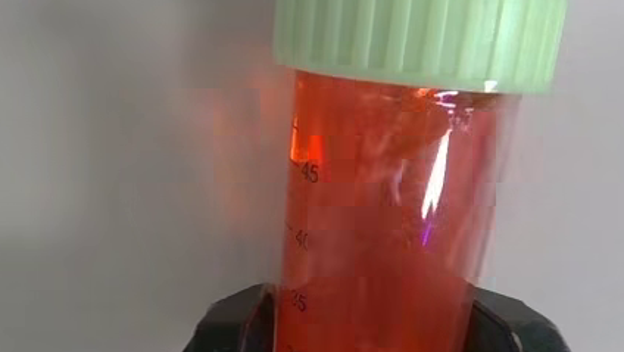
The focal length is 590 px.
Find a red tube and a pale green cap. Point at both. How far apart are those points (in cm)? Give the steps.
Red tube: pixel (373, 342), depth ~ 8.4 cm
Pale green cap: pixel (418, 21), depth ~ 6.7 cm
Offset across the image ~ 3.9 cm
Depth offset = 8.4 - 6.7 = 1.7 cm
Straight-line distance = sqrt(offset across the image**2 + depth offset**2) = sqrt(3.9**2 + 1.7**2) = 4.3 cm
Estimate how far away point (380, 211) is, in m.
0.078
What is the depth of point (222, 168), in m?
0.095
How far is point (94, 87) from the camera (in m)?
0.093
